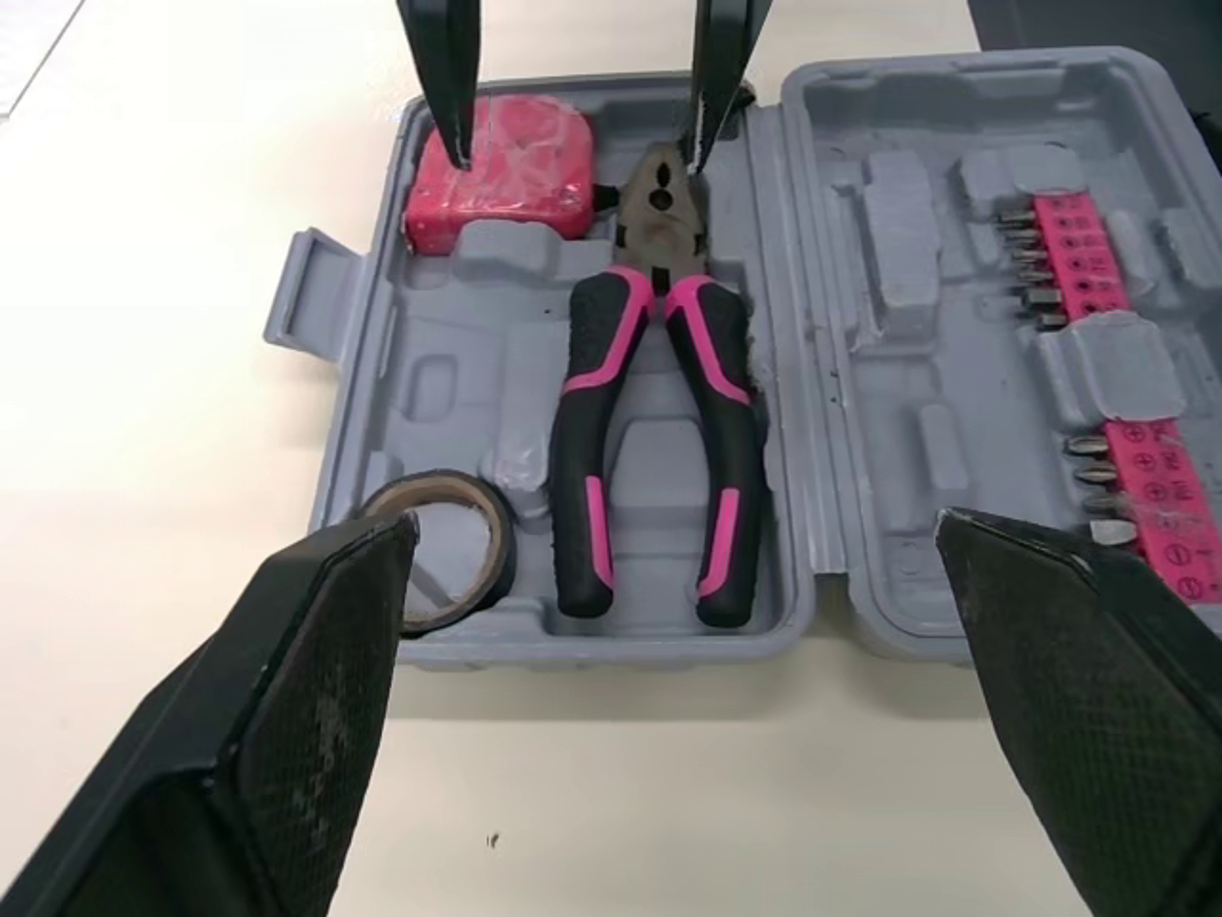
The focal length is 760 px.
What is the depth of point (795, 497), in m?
0.177
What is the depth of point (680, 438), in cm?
19.7
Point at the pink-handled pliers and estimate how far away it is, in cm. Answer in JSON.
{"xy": [728, 440], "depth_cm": 18.4}
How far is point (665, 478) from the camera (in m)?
0.193
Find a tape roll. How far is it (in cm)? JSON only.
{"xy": [449, 554], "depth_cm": 18.6}
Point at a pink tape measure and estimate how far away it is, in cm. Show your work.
Location: (505, 167)
Edge pixels: (417, 174), (592, 174)
Apparent size = 592 - 417 = 175 px
Real size ≈ 5.8 cm
Distance = focal length * real size / apparent size = 760 * 5.8 / 175 = 25.2 cm
